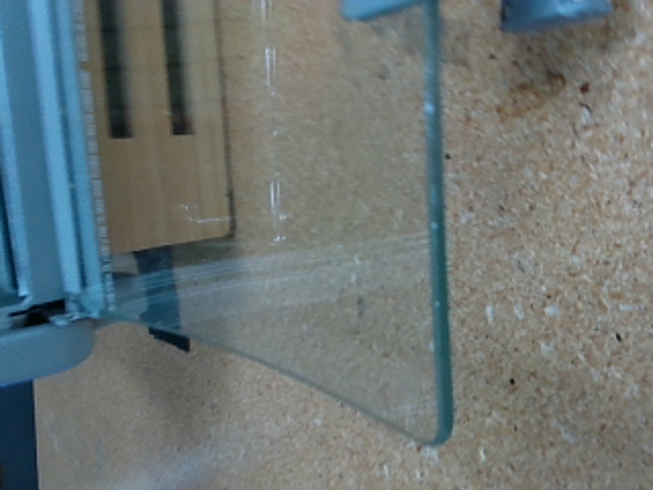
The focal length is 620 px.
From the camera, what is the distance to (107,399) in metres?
0.470

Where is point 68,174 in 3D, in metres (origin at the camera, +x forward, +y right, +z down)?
(0.218, -0.093, -0.024)

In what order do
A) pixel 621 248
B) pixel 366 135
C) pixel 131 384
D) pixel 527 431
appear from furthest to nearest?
pixel 131 384 > pixel 366 135 > pixel 527 431 > pixel 621 248

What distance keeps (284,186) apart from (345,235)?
0.128 feet

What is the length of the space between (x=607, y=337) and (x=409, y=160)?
73 mm

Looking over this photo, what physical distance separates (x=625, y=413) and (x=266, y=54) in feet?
0.560

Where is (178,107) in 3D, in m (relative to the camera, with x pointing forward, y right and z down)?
(0.250, -0.063, -0.055)

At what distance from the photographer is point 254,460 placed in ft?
0.965

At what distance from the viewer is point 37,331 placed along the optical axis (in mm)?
222

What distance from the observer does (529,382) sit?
163 mm

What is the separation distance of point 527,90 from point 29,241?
17.5 centimetres

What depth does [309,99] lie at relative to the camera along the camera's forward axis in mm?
219

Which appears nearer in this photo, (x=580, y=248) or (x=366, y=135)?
(x=580, y=248)

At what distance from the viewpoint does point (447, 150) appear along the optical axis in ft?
0.570

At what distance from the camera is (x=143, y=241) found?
24.9 cm

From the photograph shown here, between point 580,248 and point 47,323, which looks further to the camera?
point 47,323

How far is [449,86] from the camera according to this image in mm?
170

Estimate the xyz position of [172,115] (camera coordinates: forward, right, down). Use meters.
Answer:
(0.249, -0.066, -0.051)

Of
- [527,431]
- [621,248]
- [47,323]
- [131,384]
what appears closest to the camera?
[621,248]

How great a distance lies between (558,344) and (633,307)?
2.2 cm

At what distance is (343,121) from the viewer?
0.675 ft

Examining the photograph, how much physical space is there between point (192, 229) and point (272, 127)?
56 mm

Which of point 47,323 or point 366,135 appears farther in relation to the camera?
point 47,323
